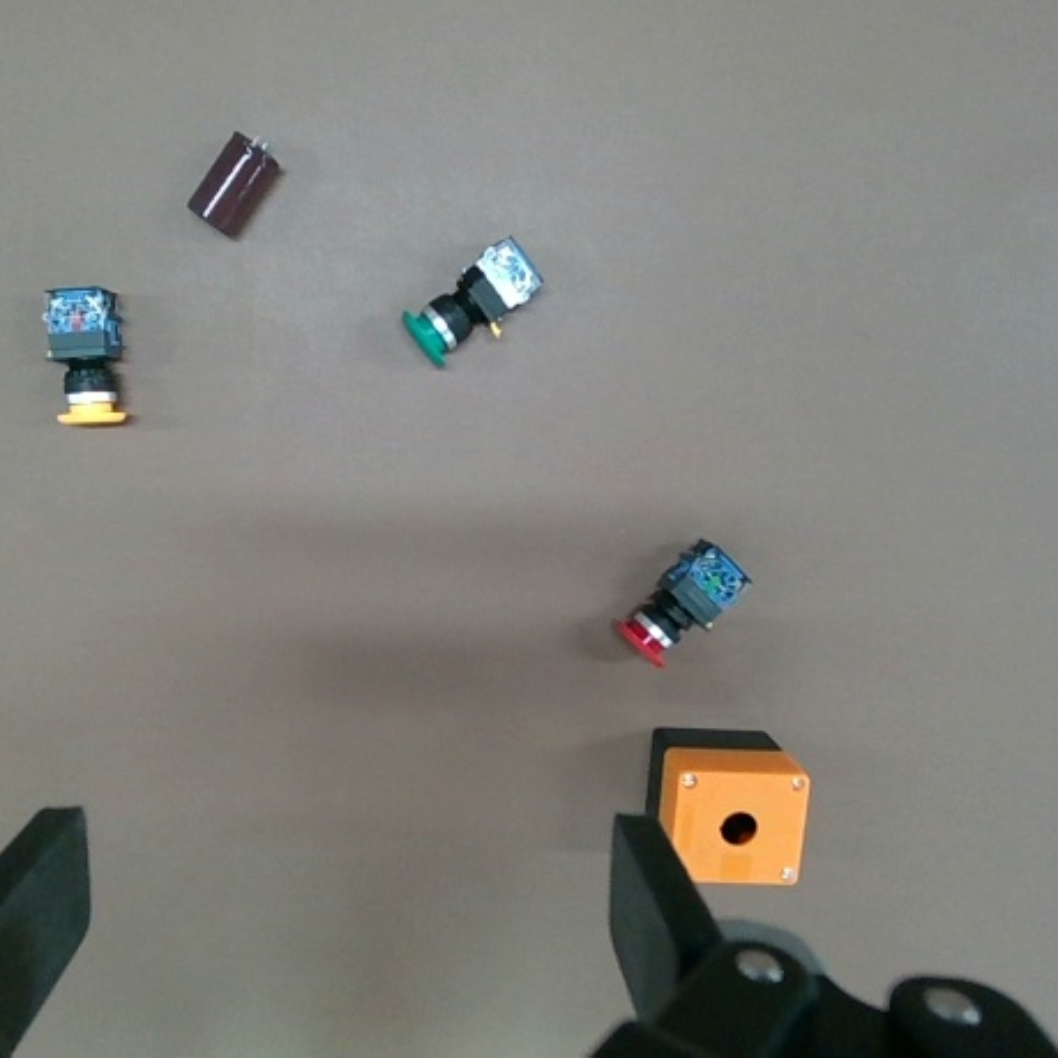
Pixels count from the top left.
How wide should I open the fingers to get around the orange box? [cm] Return JSON. Answer: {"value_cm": 9.3}
